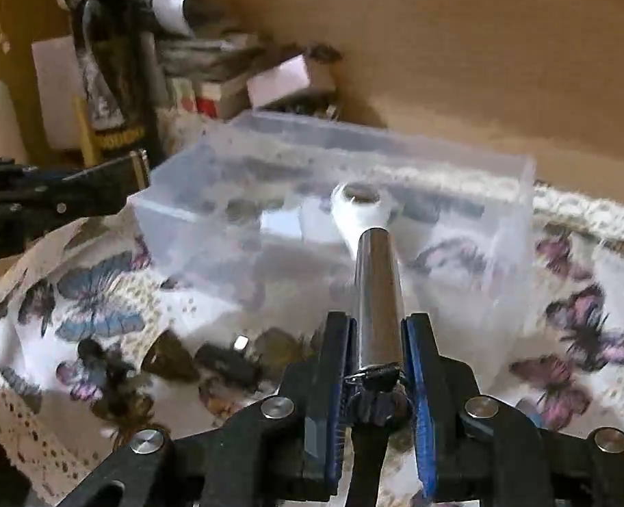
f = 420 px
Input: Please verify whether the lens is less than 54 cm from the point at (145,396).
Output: yes
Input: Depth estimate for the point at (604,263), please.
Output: 28.5 cm
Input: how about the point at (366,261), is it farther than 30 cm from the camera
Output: no
